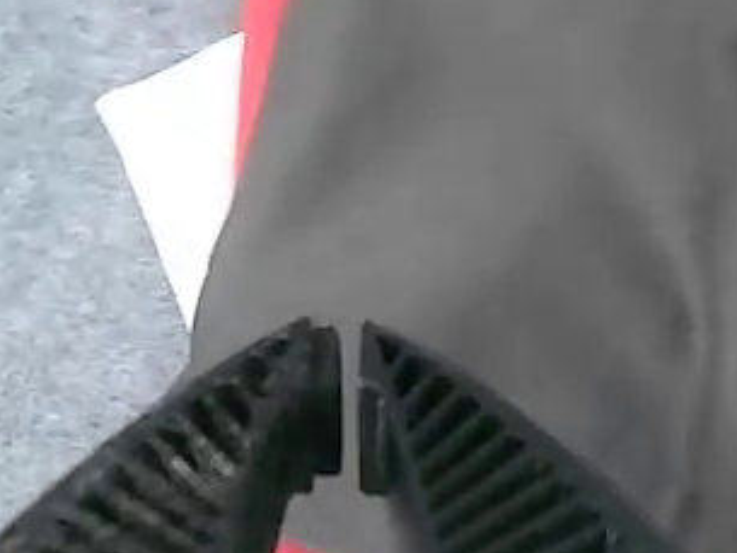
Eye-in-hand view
### Give me the range from the camera to the red shirt at (x=274, y=6). Use mm.
243mm

### Would you say pixel (x=54, y=286) is behind pixel (x=573, y=167), depth-wise, from the camera's view?
yes

### how far the dark brown folded shirt at (x=617, y=199) from the red shirt at (x=274, y=6)
Use mm.
87mm

### what depth is the dark brown folded shirt at (x=617, y=199) at
Use mm.
223mm

### Find the depth of pixel (x=10, y=155). Use mm.
269mm

